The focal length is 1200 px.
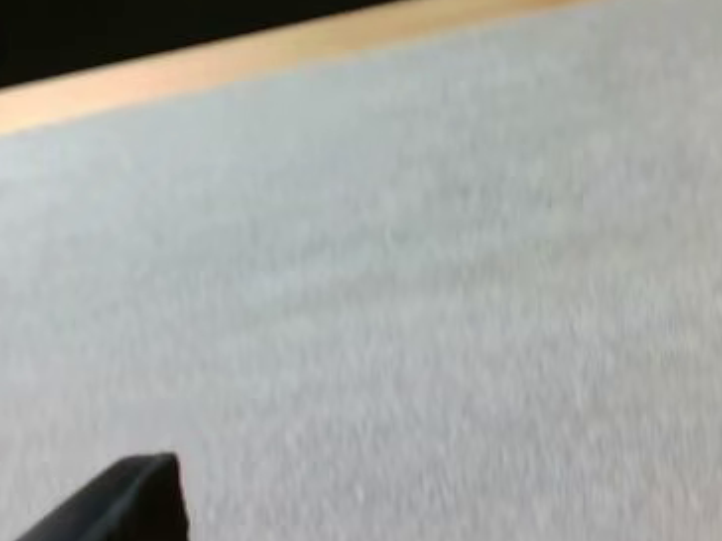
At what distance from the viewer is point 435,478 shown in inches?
18.35

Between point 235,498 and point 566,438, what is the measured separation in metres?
0.14

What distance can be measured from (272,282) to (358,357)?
81 millimetres

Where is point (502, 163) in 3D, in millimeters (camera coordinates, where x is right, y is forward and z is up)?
(71, 605, 54)

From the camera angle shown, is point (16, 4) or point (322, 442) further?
point (16, 4)

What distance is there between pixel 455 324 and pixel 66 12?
0.85 metres

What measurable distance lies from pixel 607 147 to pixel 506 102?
0.08 metres

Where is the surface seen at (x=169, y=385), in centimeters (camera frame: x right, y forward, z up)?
(-8.7, 56.2, -5.2)

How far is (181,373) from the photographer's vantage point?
56.5cm

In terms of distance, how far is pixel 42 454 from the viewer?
0.56 metres

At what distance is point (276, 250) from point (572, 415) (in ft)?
0.67

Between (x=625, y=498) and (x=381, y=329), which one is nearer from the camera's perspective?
(x=625, y=498)

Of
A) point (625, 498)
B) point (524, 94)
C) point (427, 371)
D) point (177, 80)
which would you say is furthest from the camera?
point (177, 80)

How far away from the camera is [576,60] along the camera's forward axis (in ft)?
2.15

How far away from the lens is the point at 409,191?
61.4cm

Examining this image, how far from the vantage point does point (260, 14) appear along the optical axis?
1186 mm

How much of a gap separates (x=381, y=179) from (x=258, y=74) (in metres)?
0.17

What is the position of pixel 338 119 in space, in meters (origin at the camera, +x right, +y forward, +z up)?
(-0.013, 0.687, 0.085)

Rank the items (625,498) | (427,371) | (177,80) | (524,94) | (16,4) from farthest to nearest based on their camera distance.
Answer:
1. (16,4)
2. (177,80)
3. (524,94)
4. (427,371)
5. (625,498)

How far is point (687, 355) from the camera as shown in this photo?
469 mm

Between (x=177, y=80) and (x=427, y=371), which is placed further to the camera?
(x=177, y=80)

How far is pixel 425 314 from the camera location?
540 millimetres

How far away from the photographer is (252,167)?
26.69 inches
